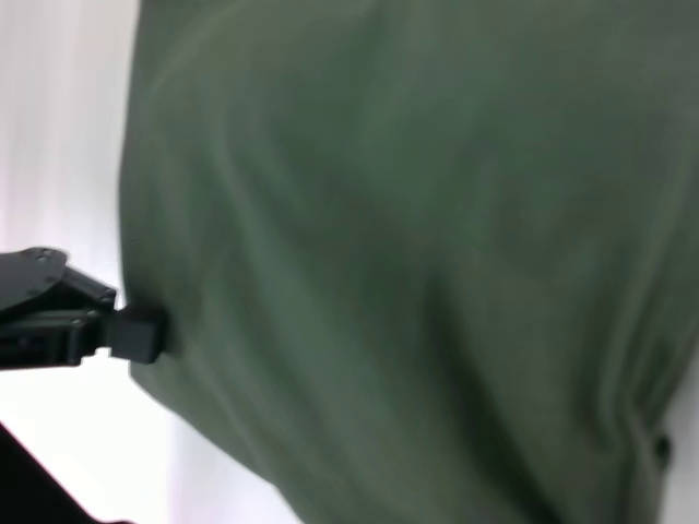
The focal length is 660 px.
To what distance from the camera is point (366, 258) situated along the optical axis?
0.812 feet

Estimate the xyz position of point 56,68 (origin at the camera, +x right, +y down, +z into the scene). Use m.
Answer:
(-0.208, -0.136, 0.463)

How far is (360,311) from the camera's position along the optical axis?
247 millimetres

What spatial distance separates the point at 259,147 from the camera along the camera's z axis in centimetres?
28.0

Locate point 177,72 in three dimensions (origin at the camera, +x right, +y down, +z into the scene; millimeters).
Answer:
(-85, -92, 319)

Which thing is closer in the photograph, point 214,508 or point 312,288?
point 312,288

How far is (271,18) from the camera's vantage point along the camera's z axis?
0.281 meters

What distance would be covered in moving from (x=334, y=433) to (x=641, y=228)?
137mm

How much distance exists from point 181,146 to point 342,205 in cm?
10.1

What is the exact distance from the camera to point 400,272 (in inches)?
9.42

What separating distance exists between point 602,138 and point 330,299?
0.112 meters

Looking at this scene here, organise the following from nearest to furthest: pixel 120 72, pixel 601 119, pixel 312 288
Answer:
pixel 601 119 < pixel 312 288 < pixel 120 72

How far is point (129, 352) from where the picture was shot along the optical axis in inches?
12.45

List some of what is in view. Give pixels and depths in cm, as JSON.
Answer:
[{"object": "shirt", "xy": [415, 250], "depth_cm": 23.6}]

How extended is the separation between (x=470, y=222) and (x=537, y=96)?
1.77 inches

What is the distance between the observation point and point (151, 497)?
0.392 metres

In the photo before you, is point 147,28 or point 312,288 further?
point 147,28

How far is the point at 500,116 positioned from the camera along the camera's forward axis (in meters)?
0.217
